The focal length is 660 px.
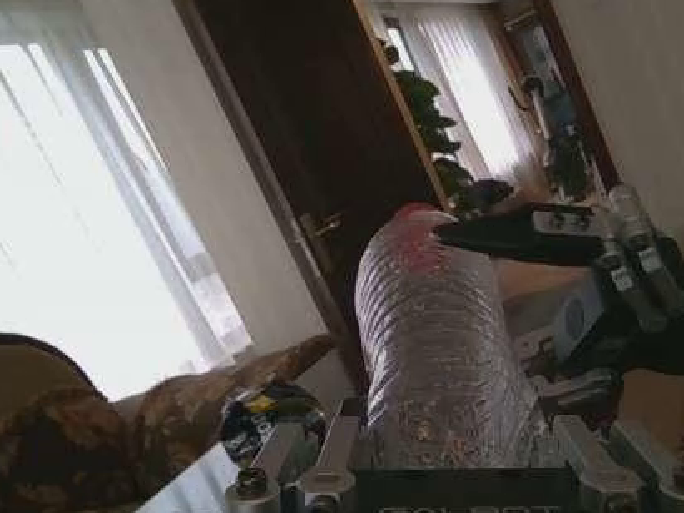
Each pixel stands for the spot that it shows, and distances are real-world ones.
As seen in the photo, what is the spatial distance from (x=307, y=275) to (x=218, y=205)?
452 mm

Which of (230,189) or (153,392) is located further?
(230,189)

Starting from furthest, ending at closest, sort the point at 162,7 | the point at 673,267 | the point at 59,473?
the point at 162,7
the point at 59,473
the point at 673,267

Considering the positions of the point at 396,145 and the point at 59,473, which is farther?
the point at 396,145

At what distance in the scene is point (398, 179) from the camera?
9.518 feet

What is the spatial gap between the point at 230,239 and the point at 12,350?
0.94 m

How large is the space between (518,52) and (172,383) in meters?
4.05

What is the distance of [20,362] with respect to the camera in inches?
74.79

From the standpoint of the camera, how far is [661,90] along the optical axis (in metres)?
2.24

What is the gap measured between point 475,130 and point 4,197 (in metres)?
3.05

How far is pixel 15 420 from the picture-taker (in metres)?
1.64

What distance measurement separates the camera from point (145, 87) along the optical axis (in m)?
2.60

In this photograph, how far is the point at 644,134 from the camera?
7.612ft

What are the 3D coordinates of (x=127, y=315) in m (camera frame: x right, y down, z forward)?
(-0.912, 0.253, 2.931)

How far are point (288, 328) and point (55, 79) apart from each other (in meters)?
1.53

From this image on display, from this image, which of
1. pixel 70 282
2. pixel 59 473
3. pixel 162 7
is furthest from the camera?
pixel 70 282

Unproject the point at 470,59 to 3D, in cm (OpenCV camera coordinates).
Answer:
(95.5, -146.6, 480.3)

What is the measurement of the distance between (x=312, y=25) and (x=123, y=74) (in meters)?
0.76

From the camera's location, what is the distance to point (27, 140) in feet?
9.29

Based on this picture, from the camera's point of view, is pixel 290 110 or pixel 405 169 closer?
pixel 290 110

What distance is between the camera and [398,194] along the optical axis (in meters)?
2.88

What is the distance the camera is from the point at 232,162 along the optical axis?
250.6cm

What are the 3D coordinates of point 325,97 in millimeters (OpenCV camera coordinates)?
(-61, -642, 2677)
